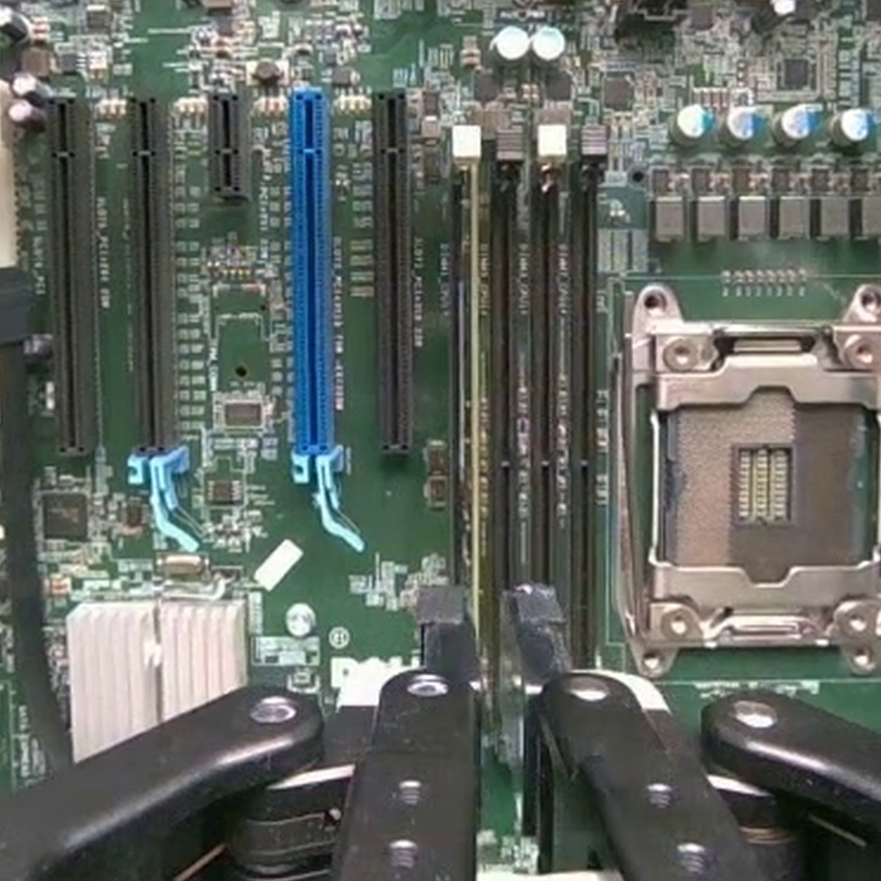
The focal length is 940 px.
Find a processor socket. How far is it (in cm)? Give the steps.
Location: (761, 434)
Edge pixels: (761, 326), (764, 646)
Span in pixels = sqrt((764 - 761)^2 + (646 - 326)^2) = 320 px
True span: about 8.3 cm
Distance = focal length * true span / span in pixels = 940 * 8.3 / 320 = 24.4 cm
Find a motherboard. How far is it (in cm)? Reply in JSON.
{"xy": [619, 202], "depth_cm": 24.0}
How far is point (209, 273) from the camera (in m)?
0.242
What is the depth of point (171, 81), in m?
0.239
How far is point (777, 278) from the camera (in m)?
0.241
